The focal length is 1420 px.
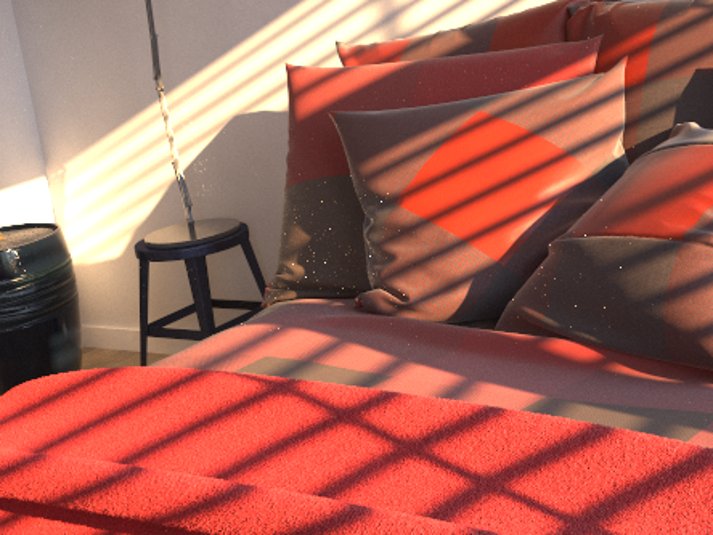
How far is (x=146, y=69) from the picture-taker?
436 cm

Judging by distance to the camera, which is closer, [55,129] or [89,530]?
[89,530]

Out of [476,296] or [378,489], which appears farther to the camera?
[476,296]

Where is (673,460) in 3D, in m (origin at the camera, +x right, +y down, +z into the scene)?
(0.37, 0.23, 1.74)

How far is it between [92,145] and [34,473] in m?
2.82

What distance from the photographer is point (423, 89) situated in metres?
3.14

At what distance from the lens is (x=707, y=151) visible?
245 centimetres

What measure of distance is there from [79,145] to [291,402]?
2.77m

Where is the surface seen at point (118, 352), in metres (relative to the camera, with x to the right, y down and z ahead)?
(-0.81, 0.29, 4.77)

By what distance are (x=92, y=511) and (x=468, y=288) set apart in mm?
1071

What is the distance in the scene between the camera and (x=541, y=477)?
1.78 metres

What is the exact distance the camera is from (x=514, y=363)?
8.01 feet

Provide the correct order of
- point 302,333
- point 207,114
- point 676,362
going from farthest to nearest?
1. point 207,114
2. point 302,333
3. point 676,362

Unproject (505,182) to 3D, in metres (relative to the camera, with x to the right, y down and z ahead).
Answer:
(0.28, -0.16, 2.80)

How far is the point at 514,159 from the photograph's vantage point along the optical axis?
2.83 meters

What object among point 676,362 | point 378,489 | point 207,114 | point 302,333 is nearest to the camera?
point 378,489

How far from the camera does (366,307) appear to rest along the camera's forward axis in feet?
9.21

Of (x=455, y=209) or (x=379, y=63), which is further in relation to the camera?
(x=379, y=63)

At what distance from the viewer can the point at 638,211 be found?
242 cm

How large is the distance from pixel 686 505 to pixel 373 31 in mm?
2353

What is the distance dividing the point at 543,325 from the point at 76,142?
2541 mm

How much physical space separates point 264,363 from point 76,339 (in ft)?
5.93

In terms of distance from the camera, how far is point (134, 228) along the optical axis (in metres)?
4.61
